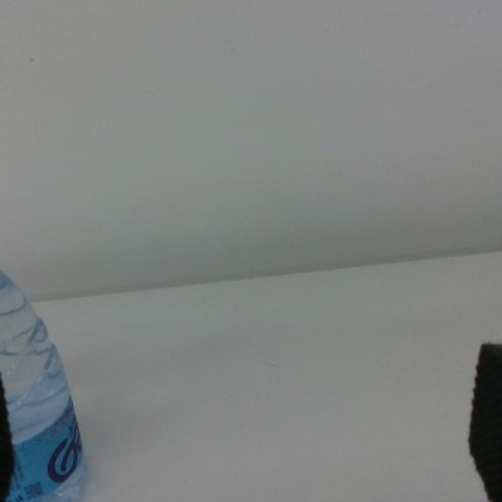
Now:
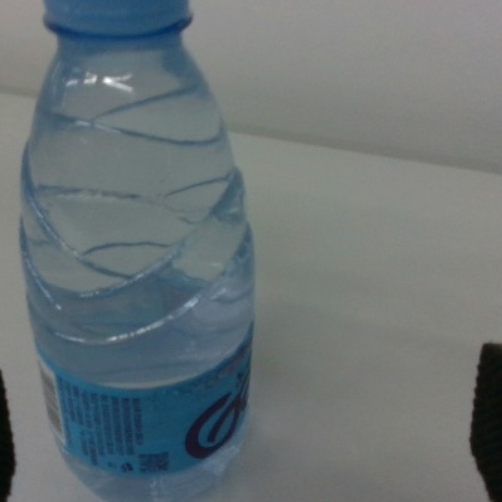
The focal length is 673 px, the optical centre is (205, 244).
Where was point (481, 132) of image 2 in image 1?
[214, 253]
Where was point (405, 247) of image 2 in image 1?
[172, 340]
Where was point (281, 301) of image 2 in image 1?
[99, 395]
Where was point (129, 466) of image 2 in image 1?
[20, 498]
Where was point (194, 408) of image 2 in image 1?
[48, 450]
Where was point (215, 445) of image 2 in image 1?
[67, 474]
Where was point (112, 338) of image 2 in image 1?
out of view
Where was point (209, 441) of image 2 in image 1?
[62, 470]
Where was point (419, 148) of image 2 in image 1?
[179, 274]
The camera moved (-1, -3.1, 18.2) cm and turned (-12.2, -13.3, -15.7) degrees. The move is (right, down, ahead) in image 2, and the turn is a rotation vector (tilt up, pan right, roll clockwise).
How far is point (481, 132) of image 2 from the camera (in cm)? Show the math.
Match in image 1: (214, 253)
Lens distortion: small
Corrected for the turn = (214, 253) rotated by (12.2, 13.3, 15.7) degrees = (391, 132)
Disparity in x = 391 - 481 = -90 px
Pixels from centre = 391 - 205 = 186 px
Depth = (focal length * move right - pixels from centre * move ahead) / disparity = (673 * (-1) - 186 * 18.2) / (-90) = (-673 - 3385.2) / (-90) = -4058.2 / (-90) = 45.1 cm
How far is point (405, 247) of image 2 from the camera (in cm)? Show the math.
Match in image 1: (172, 340)
Lens distortion: small
Corrected for the turn = (172, 340) rotated by (12.2, 13.3, 15.7) degrees = (323, 206)
Disparity in x = 323 - 405 = -82 px
Pixels from centre = 323 - 205 = 118 px
Depth = (focal length * move right - pixels from centre * move ahead) / disparity = (673 * (-1) - 118 * 18.2) / (-82) = (-673 - 2147.6) / (-82) = -2820.6 / (-82) = 34.4 cm
